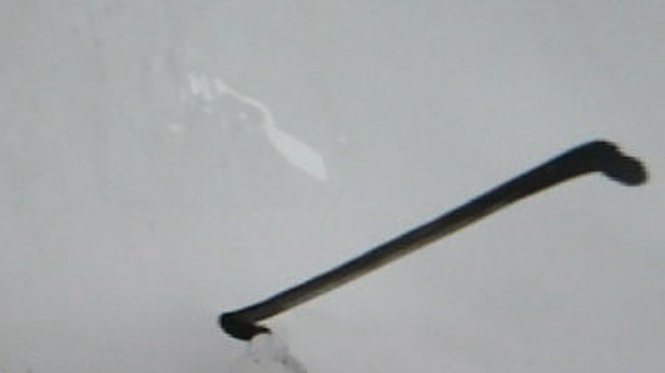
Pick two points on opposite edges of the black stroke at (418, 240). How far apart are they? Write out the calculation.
True span ≈ 8.7 cm
Edge pixels: (219, 320), (631, 156)
Span in the image = √((631 − 219)² + (320 − 156)²) = 443 px
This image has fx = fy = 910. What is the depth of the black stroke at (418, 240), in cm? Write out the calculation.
Distance from the camera = focal length × true span / span in the image = 910 × 8.7 / 443 = 17.9 cm
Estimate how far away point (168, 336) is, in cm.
19.9
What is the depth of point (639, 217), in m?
0.151
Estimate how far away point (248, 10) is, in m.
0.187
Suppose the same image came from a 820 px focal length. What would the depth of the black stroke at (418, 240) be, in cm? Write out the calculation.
Distance from the camera = focal length × true span / span in the image = 820 × 8.7 / 443 = 16.1 cm
